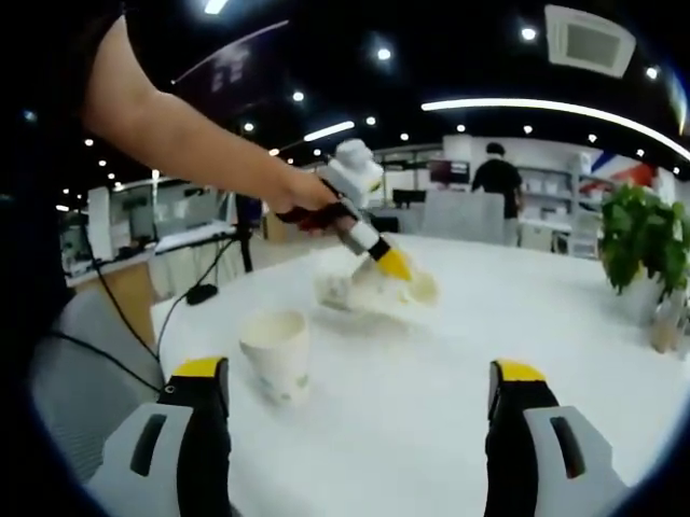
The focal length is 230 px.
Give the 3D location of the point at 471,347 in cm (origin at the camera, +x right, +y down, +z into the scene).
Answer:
(17.2, 12.6, 29.3)

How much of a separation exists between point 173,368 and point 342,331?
292 mm

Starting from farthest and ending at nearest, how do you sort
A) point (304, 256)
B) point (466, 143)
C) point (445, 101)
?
point (466, 143) → point (445, 101) → point (304, 256)

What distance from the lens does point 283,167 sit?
25.6cm

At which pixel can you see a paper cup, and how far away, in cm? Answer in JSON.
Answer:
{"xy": [276, 353], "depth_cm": 17.8}

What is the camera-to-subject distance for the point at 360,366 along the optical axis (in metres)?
0.28

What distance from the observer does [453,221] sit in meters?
1.13

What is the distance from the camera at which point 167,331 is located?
32.8 centimetres

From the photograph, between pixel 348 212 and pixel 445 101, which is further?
pixel 445 101

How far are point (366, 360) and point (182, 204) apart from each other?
6961mm

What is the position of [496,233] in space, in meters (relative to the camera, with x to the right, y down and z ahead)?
(0.695, -0.145, 0.978)

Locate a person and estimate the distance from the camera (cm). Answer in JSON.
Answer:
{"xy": [496, 172], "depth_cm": 184.7}

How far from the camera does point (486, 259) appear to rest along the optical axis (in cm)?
74.3

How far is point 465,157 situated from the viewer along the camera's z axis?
4438 mm

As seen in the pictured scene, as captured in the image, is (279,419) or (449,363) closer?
(279,419)

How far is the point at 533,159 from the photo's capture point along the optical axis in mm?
3404

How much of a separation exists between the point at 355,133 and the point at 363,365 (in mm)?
6490

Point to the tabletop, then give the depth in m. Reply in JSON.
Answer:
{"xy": [453, 355], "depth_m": 0.282}

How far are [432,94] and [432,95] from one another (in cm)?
3.8

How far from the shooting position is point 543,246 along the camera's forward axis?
2.01 metres
